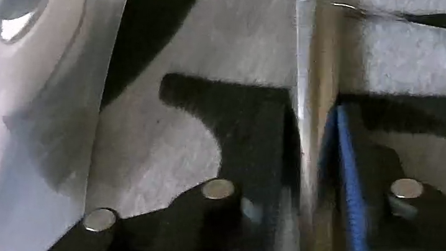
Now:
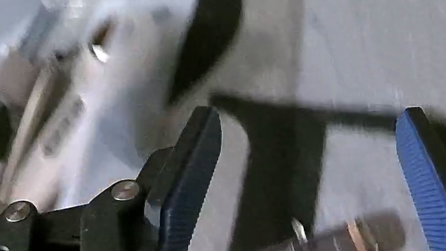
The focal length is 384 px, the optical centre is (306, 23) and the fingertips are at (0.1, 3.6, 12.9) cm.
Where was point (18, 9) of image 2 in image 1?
out of view
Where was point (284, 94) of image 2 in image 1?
[276, 68]
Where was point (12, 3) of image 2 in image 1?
out of view
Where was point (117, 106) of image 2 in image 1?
[33, 103]
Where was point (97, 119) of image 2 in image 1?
[9, 124]
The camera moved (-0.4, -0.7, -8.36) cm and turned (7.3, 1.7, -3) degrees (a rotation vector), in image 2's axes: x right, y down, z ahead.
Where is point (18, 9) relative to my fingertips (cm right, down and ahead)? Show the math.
Same point in image 1: out of view, so can't triangulate
Depth ≈ 24.6 cm
Right of the camera ≈ -23.2 cm
Down from the camera ≈ -1.2 cm
From the fingertips = (right, down, depth) − fingertips = (-23.2, -1.2, 24.6) − (0.1, 3.6, 12.9) = (-23.3, -4.8, 11.7) cm
Between the fingers? no
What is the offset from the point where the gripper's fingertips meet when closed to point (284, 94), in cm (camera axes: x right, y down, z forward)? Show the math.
Same point in image 1: (276, 68)
Lens distortion: small
Without the rotation = (276, 68) rotated by (-7.3, -1.7, 3) degrees = (260, 117)
Disparity in x = 260 − 284 = -24 px
Pixels from centre = 260 − 306 = -46 px
Depth = (focal length × move right − pixels from centre × move ahead) ÷ disparity = (384 × (-0.4) − (-46) × (-8.36)) ÷ (-24) = (-153.6 − 384.56) ÷ (-24) = -538.16 ÷ (-24) = 22.4 cm
Right of the camera = (x − centre x) × depth ÷ focal length = (284 − 306) × 22.4 ÷ 384 = -1.3 cm
Down from the camera = (y − centre y) × depth ÷ focal length = (94 − 23) × 22.4 ÷ 384 = 4.1 cm
From the fingertips = (right, down, depth) − fingertips = (-1.3, 4.1, 22.4) − (0.1, 3.6, 12.9) = (-1.4, 0.5, 9.5) cm
Between the fingers? no
